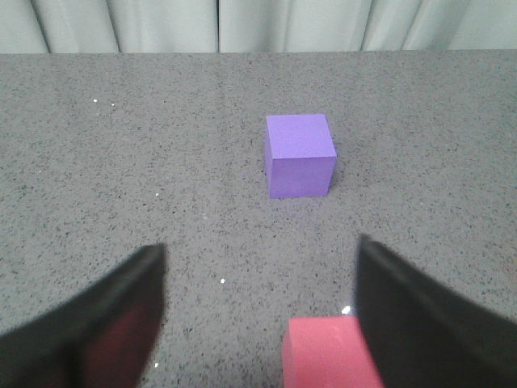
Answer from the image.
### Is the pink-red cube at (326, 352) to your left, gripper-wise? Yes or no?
No

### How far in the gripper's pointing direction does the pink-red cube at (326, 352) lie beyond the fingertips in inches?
4in

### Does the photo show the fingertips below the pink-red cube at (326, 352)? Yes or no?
No

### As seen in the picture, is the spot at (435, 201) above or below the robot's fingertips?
Above

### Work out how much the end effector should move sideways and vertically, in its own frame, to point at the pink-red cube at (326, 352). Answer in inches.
Right 2in, then down 5in

